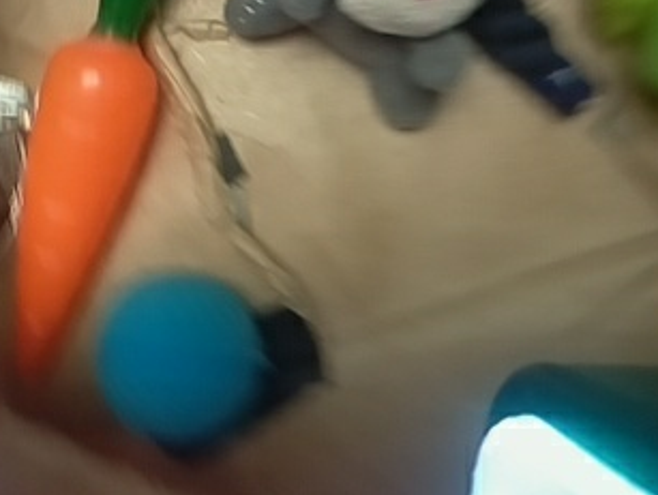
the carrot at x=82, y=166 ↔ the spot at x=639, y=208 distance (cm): 13.0
